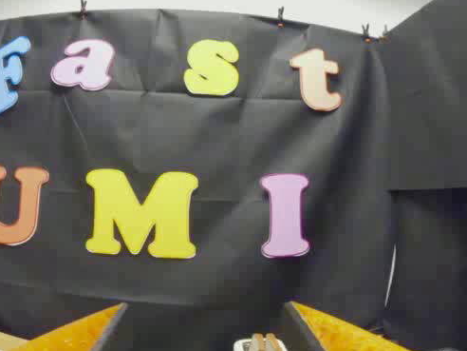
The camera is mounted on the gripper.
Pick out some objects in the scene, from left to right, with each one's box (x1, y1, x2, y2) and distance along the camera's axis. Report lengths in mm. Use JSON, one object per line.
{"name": "colorful foam letter", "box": [50, 39, 114, 91], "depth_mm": 970}
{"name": "colorful foam letter", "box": [85, 169, 198, 259], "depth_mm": 919}
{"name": "colorful foam letter", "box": [184, 39, 239, 96], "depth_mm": 1025}
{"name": "colorful foam letter", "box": [260, 174, 309, 258], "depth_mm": 971}
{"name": "colorful foam letter", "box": [290, 49, 342, 112], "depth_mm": 1063}

